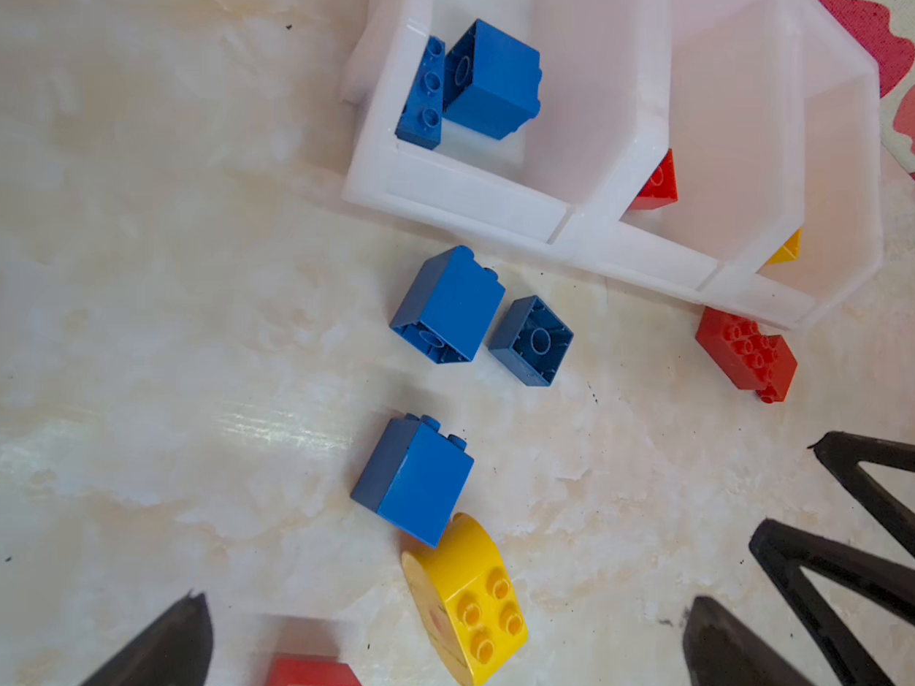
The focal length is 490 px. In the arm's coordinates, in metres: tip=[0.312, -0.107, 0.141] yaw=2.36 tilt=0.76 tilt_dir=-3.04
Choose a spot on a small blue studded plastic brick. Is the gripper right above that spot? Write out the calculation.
Small blue studded plastic brick: at (492, 64)
Where the gripper would land: (291, 499)
Error right in the image ≈ 0.080 m
Error up in the image ≈ 0.184 m
Image right, in the arm's axes = (cos(yaw), sin(yaw)) = (cos(2.36), sin(2.36)) = (-0.710, 0.704)
Image up, in the arm's axes = (-sin(yaw), cos(yaw)) = (-0.704, -0.710)
Move = error right * image right + error up * image up = 0.080 * (-0.710, 0.704) + 0.184 * (-0.704, -0.710) = (-0.186, -0.074) m
New position = tip + move = (0.312, -0.107) + (-0.186, -0.074) = (0.126, -0.181) m
Length of the move = sqrt((-0.186)^2 + (-0.074)^2) = 0.200 m
Lined up (within 0.02 m)? 0.200 >= 0.02, so no
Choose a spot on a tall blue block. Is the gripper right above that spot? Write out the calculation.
Tall blue block: at (420, 122)
Where the gripper would land: (291, 499)
Error right in the image ≈ 0.047 m
Error up in the image ≈ 0.154 m
Image right, in the arm's axes = (cos(yaw), sin(yaw)) = (cos(2.36), sin(2.36)) = (-0.710, 0.704)
Image up, in the arm's axes = (-sin(yaw), cos(yaw)) = (-0.704, -0.710)
Move = error right * image right + error up * image up = 0.047 * (-0.710, 0.704) + 0.154 * (-0.704, -0.710) = (-0.142, -0.076) m
New position = tip + move = (0.312, -0.107) + (-0.142, -0.076) = (0.170, -0.183) m
Length of the move = sqrt((-0.142)^2 + (-0.076)^2) = 0.161 m
Lined up (within 0.02 m)? 0.161 >= 0.02, so no
